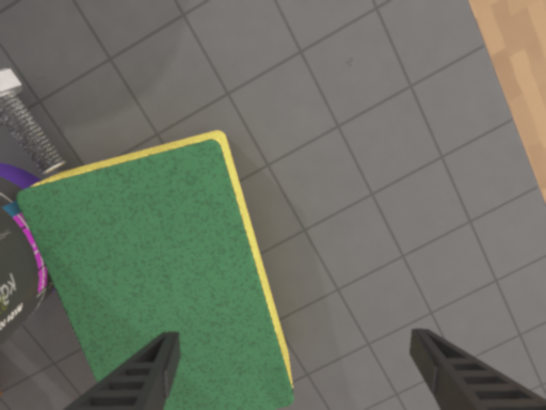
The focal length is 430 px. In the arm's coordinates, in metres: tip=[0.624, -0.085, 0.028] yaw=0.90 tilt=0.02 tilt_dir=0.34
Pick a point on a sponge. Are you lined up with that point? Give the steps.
Sponge: at (165, 270)
Where the gripper would land: (282, 260)
Offset right in the image ≈ -0.044 m
Offset up in the image ≈ 0.010 m (measured parallel to the ground, though from here the point appears below the landing spot)
Image right, in the arm's axes = (cos(yaw), sin(yaw)) = (cos(0.90), sin(0.90)) = (0.622, 0.783)
Image up, in the arm's axes = (-sin(yaw), cos(yaw)) = (-0.783, 0.622)
Move = offset right * image right + offset up * image up = -0.044 * (0.622, 0.783) + 0.010 * (-0.783, 0.622) = (-0.035, -0.028) m
New position = tip + move = (0.624, -0.085) + (-0.035, -0.028) = (0.589, -0.113) m
Length of the move = sqrt((-0.035)^2 + (-0.028)^2) = 0.045 m
Lined up (within 0.02 m)? 0.045 >= 0.02, so no
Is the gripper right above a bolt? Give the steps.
Bolt: at (25, 125)
Where the gripper would land: (282, 260)
Offset right in the image ≈ -0.096 m
Offset up in the image ≈ 0.059 m
Image right, in the arm's axes = (cos(yaw), sin(yaw)) = (cos(0.90), sin(0.90)) = (0.622, 0.783)
Image up, in the arm's axes = (-sin(yaw), cos(yaw)) = (-0.783, 0.622)
Move = offset right * image right + offset up * image up = -0.096 * (0.622, 0.783) + 0.059 * (-0.783, 0.622) = (-0.106, -0.038) m
New position = tip + move = (0.624, -0.085) + (-0.106, -0.038) = (0.518, -0.123) m
Length of the move = sqrt((-0.106)^2 + (-0.038)^2) = 0.113 m
Lined up (within 0.02 m)? 0.113 >= 0.02, so no
